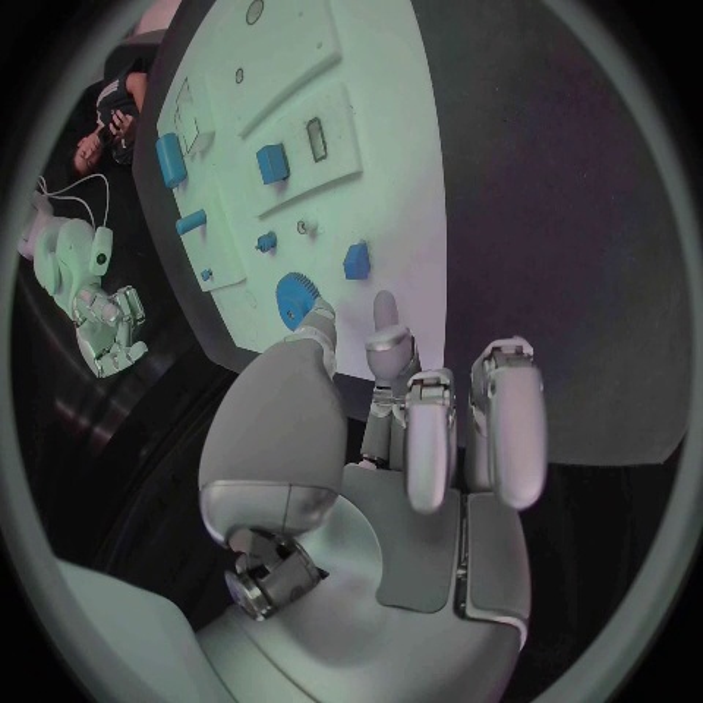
(1) How far is the surface at (456, 290) from where the picture was taken? Use a full sentence.
Solution: The z-distance from the camera to the surface at (456, 290) is 5.1 inches.
(2) Estimate the distance between the camera and the surface at (377, 264). Use a full sentence.
Solution: The scene depth at the surface at (377, 264) is 5.8 inches.
(3) From where this photo was taken, how far away is the surface at (391, 202)? Use a full sentence.
Solution: The camera is separated from the surface at (391, 202) by 4.6 inches.
(4) Which sits closer to the camera, the surface at (463, 298) or the surface at (463, 227), in this frame? Use a full sentence.
Solution: Comparing the surface at (463, 298) and the surface at (463, 227), the smaller distance from the camera belongs to the surface at (463, 227).
(5) So which is further, the surface at (402, 147) or the surface at (265, 236)? Use a full sentence.
Solution: Between the surface at (265, 236) and the surface at (402, 147), the one that lies farther from the camera is the surface at (265, 236).
(6) Estimate the true distance between the surface at (391, 202) and the surface at (456, 290). Use a full sentence.
Solution: The straight-line distance between the surface at (391, 202) and the surface at (456, 290) is 2.6 inches.
